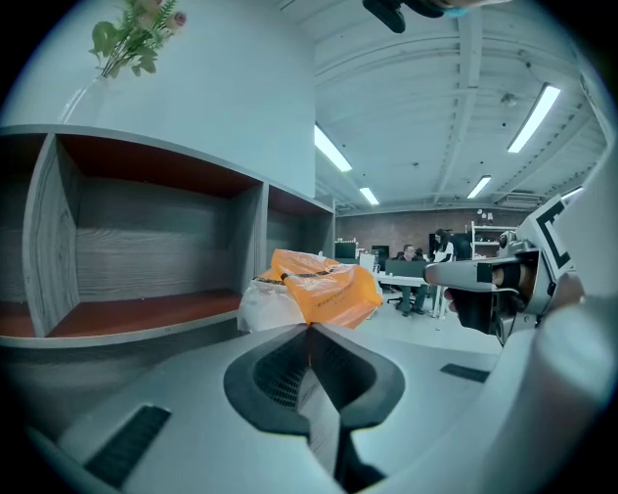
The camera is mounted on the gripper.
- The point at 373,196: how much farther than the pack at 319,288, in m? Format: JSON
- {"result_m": 3.54}
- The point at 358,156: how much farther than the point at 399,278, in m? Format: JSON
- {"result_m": 0.49}
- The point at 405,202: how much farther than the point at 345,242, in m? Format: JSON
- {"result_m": 1.39}
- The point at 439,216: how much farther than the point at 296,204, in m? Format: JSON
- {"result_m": 3.28}
